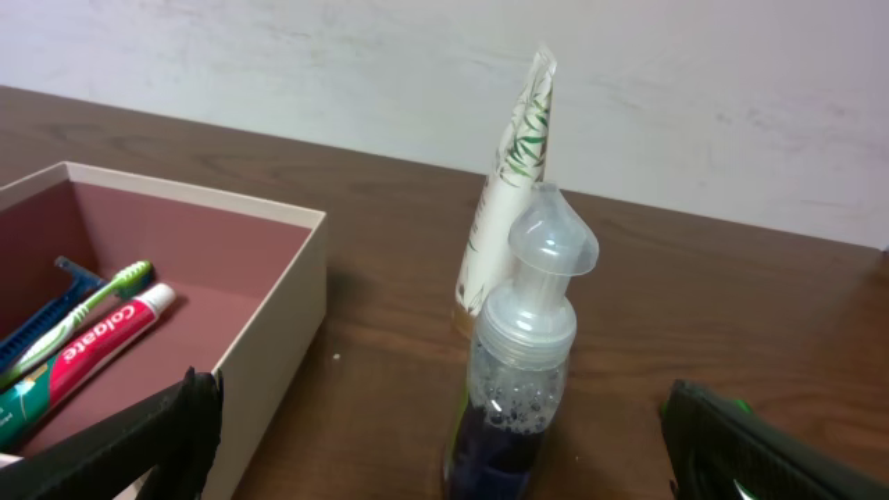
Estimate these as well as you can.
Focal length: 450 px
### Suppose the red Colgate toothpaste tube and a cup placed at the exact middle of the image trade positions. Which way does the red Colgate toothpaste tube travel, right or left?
right

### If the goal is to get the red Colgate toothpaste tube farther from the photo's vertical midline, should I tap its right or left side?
right

